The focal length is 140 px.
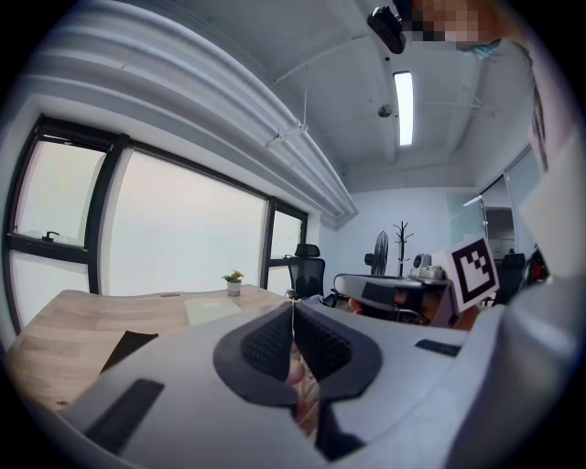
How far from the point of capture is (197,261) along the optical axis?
1143 mm

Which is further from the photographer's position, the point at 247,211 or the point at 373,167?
the point at 373,167

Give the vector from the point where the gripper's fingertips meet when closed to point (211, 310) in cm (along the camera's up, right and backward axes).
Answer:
(-30.0, -37.4, -41.8)

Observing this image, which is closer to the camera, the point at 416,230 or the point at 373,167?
the point at 416,230

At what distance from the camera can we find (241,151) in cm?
113.3

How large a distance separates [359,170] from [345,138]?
98.1 centimetres

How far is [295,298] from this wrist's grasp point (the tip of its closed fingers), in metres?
1.27

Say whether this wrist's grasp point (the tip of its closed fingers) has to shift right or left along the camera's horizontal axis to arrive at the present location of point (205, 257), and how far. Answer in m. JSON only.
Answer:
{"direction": "left", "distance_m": 0.845}

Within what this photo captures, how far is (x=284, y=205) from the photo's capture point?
204.9 cm

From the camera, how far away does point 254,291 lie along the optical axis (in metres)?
1.06

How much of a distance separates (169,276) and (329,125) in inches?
126.99

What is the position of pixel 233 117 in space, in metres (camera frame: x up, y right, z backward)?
(0.840, -0.419, -0.790)

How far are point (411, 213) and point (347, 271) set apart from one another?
6.062 feet

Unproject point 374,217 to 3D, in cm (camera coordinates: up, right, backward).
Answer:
(34.4, 182.1, -276.4)

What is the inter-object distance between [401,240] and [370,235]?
65.1 cm

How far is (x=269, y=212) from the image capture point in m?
1.80

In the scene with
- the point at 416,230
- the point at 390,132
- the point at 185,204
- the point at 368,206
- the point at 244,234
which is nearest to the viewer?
the point at 185,204

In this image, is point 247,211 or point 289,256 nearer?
point 247,211

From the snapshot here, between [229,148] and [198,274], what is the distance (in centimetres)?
118.0

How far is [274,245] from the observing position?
193.7 cm

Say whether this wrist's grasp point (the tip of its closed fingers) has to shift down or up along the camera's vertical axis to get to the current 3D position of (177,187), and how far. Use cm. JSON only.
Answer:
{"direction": "up", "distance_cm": 45.9}

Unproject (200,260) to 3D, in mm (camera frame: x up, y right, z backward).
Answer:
(-262, -865, -1173)

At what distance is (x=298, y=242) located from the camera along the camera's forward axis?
2.46m

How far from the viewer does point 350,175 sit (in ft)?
10.66

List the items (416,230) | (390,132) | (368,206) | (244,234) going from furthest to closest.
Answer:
1. (368,206)
2. (416,230)
3. (390,132)
4. (244,234)

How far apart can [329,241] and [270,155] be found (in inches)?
82.83

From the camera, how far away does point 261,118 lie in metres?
0.86
